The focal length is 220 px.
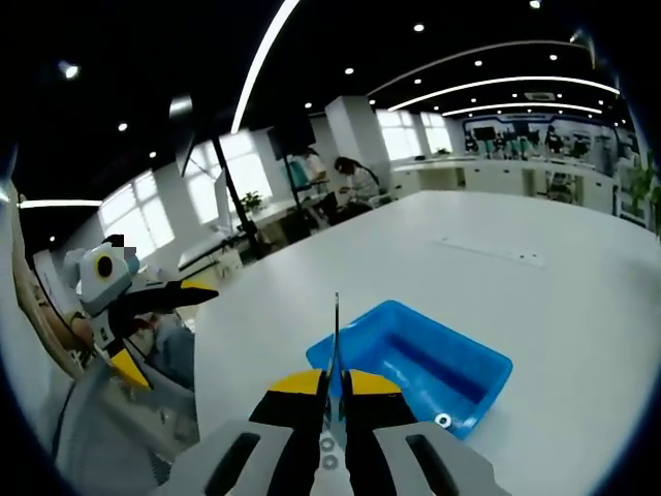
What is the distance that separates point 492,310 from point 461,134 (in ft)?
24.23

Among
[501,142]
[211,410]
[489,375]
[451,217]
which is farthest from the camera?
[501,142]

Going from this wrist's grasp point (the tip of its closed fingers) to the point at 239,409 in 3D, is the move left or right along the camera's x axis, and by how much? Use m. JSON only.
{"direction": "left", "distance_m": 0.122}

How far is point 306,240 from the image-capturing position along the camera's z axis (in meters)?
0.79

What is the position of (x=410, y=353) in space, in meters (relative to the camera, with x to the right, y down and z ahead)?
(0.090, 0.103, 0.227)

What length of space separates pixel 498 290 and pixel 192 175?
15.021ft

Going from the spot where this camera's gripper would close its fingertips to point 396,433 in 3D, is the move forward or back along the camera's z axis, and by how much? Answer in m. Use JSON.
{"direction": "back", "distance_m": 0.076}

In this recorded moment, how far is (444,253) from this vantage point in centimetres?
42.0

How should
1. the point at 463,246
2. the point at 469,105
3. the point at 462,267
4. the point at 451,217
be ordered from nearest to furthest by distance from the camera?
the point at 462,267
the point at 463,246
the point at 451,217
the point at 469,105

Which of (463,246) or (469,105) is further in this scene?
(469,105)

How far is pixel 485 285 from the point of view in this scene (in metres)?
0.29

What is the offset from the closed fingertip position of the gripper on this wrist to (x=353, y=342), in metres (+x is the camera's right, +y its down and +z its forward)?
(0.019, 0.027, 0.112)

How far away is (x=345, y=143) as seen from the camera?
3.68 metres

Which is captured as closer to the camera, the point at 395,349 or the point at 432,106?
the point at 395,349

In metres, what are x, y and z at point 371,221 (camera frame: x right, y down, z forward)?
(0.139, -0.159, 0.781)

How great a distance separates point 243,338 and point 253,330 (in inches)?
1.01

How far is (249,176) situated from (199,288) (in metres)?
4.36

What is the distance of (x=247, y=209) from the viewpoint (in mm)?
2899

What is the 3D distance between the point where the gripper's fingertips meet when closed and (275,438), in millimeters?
83

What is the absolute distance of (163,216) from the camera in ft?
10.36

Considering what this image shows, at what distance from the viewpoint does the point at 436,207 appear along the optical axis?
2.445ft

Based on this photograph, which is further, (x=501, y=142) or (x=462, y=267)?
(x=501, y=142)

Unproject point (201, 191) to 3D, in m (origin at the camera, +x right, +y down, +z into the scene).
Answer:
(-2.518, -1.402, 3.456)

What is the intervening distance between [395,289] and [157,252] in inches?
179.21

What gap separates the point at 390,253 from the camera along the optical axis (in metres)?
0.49

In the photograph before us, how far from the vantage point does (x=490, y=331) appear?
21.2 centimetres

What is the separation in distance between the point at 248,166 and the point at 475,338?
4550 millimetres
